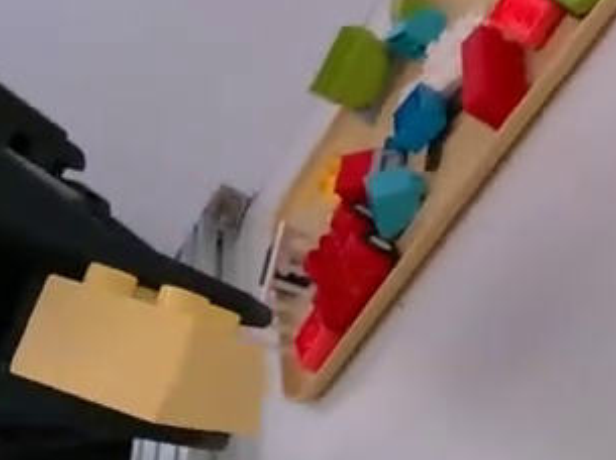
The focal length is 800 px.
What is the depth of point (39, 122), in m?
0.217
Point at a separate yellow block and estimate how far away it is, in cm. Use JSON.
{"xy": [164, 358], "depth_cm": 14.1}
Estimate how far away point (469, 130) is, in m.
0.487
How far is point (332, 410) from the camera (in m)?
0.499
